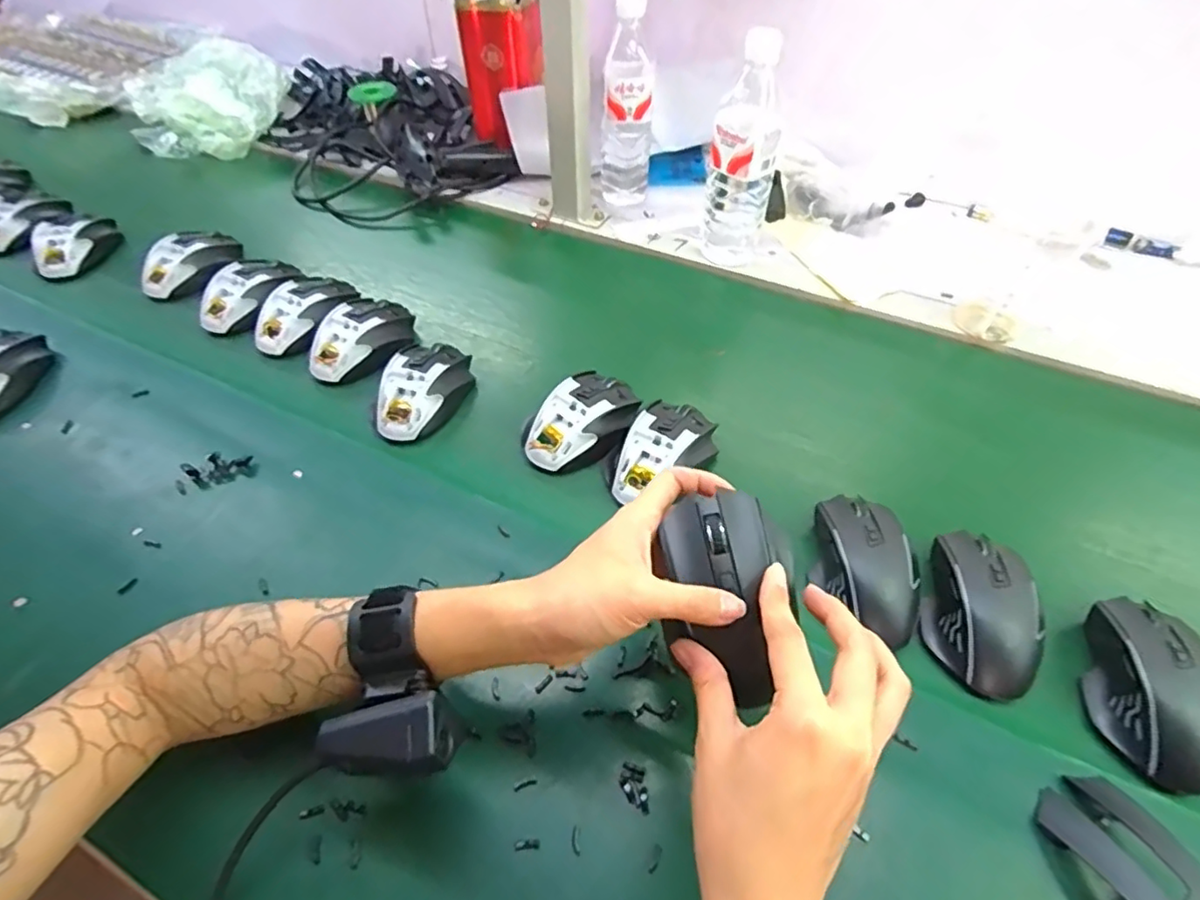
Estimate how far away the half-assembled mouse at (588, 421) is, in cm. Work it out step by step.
Opposite edges: (614, 378), (543, 472)
Real size ≈ 10.3 cm
Size in the image = √((614 − 543)² + (472 − 378)²) = 118 px
Focal length ≈ 610 px
Depth = focal length × real size ÷ size in the image = 610 × 10.3 ÷ 118 = 53.2 cm
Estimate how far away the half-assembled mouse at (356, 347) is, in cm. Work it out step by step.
Opposite edges: (311, 375), (405, 307)
Real size ≈ 11.6 cm
Size in the image = √((405 − 311)² + (375 − 307)²) = 116 px
Depth = focal length × real size ÷ size in the image = 610 × 11.6 ÷ 116 = 61.0 cm
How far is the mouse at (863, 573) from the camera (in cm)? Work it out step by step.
Opposite edges: (888, 508), (889, 648)
Real size ≈ 10.2 cm
Size in the image = √((889 − 888)² + (648 − 508)²) = 140 px
Depth = focal length × real size ÷ size in the image = 610 × 10.2 ÷ 140 = 44.4 cm
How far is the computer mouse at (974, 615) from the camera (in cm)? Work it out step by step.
Opposite edges: (981, 534), (981, 696)
Real size ≈ 11.2 cm
Size in the image = 696 − 534 = 162 px
Depth = focal length × real size ÷ size in the image = 610 × 11.2 ÷ 162 = 42.2 cm
